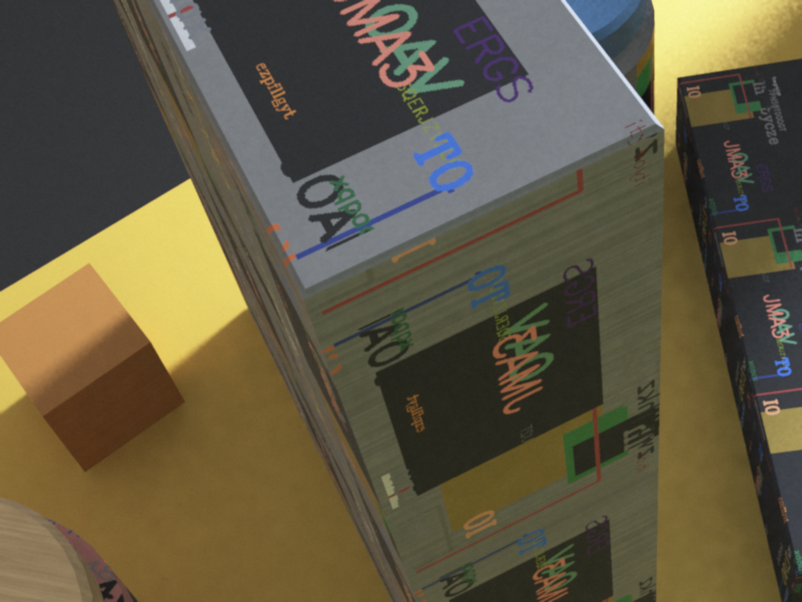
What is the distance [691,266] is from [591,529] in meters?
0.24

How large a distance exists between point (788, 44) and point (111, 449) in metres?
0.29

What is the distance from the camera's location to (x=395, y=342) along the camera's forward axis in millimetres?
192

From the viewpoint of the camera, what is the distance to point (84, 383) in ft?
1.51

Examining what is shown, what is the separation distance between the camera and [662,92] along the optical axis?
1.783 feet

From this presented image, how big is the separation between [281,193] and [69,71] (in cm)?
179.3

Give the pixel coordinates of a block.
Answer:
(87, 367)

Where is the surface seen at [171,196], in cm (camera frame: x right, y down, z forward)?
(-8.8, -4.0, 55.1)

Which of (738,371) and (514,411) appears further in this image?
(738,371)

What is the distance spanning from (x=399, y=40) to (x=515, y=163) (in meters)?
0.03

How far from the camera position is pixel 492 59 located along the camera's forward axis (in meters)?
0.19

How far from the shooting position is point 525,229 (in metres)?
0.18

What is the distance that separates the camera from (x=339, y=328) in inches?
7.22

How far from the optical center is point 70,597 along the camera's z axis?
0.34 meters

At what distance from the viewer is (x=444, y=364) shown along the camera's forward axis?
0.20m

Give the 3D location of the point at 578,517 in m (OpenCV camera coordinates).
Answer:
(0.033, 0.040, 0.266)

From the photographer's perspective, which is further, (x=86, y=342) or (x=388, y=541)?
(x=86, y=342)

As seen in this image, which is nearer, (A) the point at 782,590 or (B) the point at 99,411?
(A) the point at 782,590
